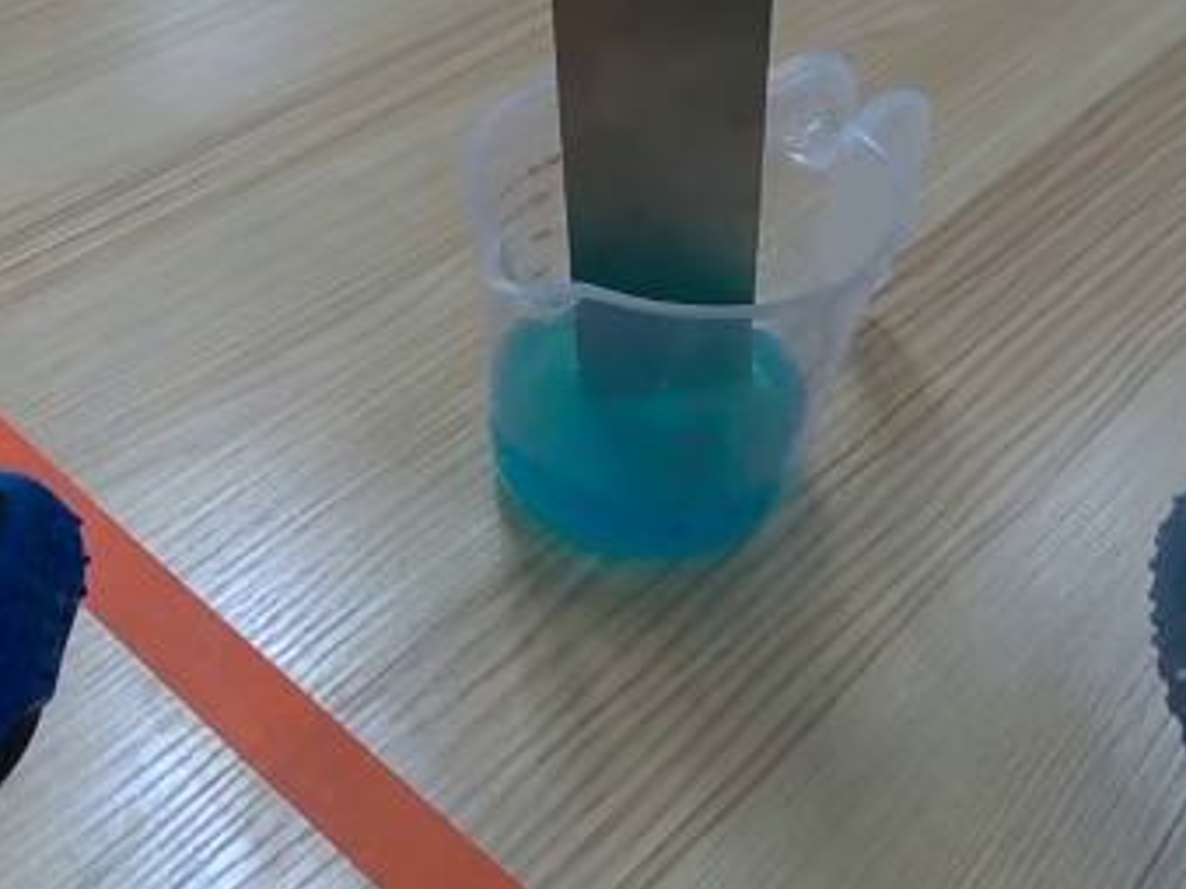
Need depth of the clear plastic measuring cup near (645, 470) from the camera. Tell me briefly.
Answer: The clear plastic measuring cup near (645, 470) appears at a camera distance of 11.9 in.
